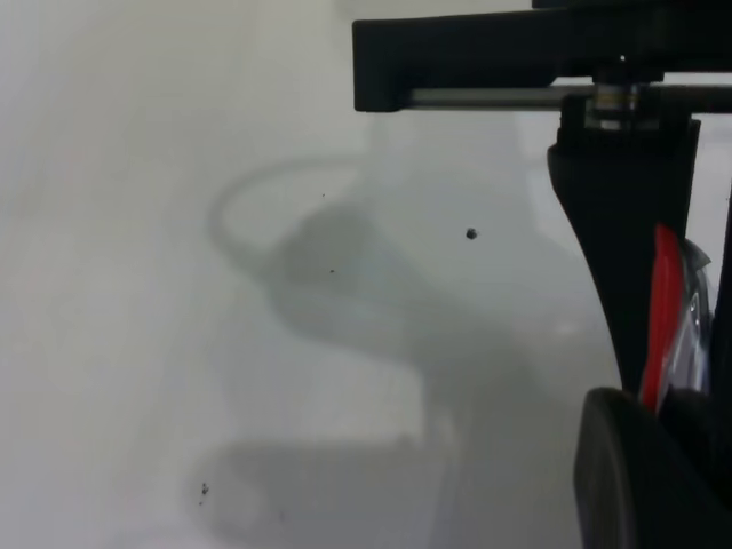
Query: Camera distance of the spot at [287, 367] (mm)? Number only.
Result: 261
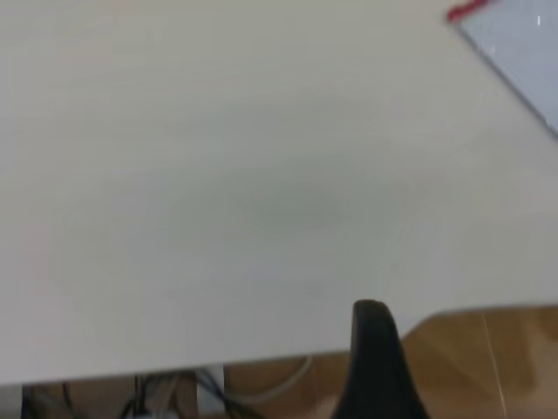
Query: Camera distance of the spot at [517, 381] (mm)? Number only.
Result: 1210
